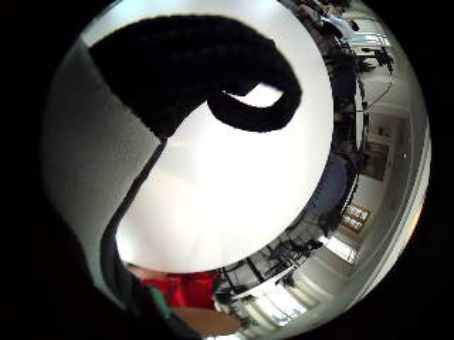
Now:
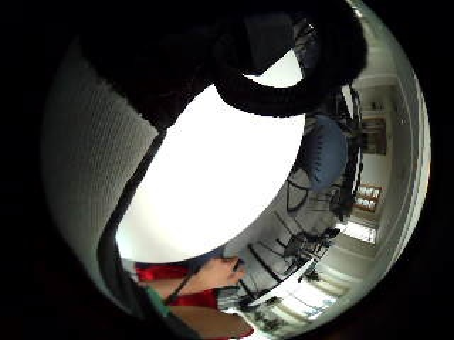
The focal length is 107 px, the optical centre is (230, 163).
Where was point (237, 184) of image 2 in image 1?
[269, 228]
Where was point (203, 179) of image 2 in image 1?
[253, 228]
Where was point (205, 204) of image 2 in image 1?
[248, 241]
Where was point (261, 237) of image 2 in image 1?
hidden
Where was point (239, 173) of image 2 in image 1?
[272, 222]
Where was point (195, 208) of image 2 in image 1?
[242, 243]
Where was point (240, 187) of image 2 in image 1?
[270, 229]
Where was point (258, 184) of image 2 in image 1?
[279, 226]
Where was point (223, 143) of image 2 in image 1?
[270, 207]
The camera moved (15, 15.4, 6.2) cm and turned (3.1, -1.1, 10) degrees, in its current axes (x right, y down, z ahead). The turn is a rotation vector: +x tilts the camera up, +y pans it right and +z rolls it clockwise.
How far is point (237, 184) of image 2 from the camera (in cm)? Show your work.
In image 1: (269, 228)
Lens distortion: too large to triangulate
Depth by eye ≈ 22.2 cm
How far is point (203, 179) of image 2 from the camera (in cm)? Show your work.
In image 1: (253, 228)
Lens distortion: too large to triangulate
Depth by eye ≈ 19.4 cm
